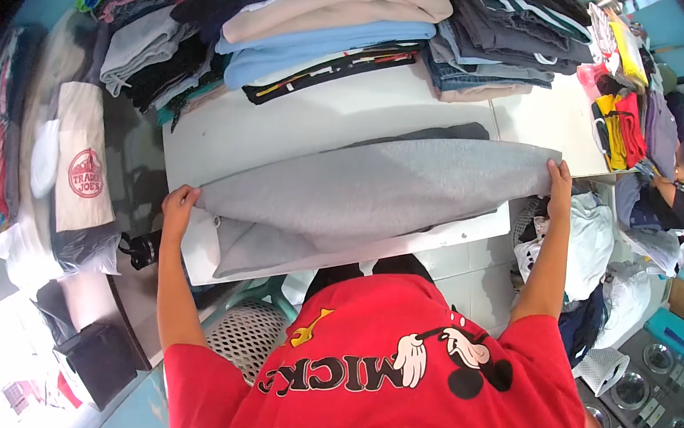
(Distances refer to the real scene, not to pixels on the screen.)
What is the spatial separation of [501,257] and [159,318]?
1423mm

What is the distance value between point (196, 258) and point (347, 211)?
1.308 feet

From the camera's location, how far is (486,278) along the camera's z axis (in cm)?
119.9

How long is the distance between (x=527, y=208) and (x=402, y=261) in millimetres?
760

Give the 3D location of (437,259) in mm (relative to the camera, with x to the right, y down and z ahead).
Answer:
(475, 221, 1225)

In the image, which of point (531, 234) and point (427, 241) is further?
point (531, 234)

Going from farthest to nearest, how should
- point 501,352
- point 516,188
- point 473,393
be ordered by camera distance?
point 516,188 > point 501,352 > point 473,393

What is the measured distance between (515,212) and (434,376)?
3.875 ft

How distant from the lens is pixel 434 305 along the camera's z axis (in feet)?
1.108

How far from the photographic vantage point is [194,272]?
0.560 meters

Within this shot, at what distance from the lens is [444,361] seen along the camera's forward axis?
0.738ft

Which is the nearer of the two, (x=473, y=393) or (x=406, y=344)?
(x=473, y=393)

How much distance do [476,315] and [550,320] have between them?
1143 mm

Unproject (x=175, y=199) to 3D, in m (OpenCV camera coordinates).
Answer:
(-0.305, -0.031, 0.410)

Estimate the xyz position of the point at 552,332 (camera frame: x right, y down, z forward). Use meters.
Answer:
(0.276, 0.149, 0.232)

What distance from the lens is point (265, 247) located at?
0.495m

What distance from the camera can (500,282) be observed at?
118.4 cm

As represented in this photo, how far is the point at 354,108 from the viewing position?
50.5 cm

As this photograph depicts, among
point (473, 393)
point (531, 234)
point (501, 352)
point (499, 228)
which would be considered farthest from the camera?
point (531, 234)

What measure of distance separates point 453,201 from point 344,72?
1.098 feet

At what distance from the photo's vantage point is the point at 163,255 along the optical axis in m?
0.362

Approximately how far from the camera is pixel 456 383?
19.6 centimetres

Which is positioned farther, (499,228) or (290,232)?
(499,228)
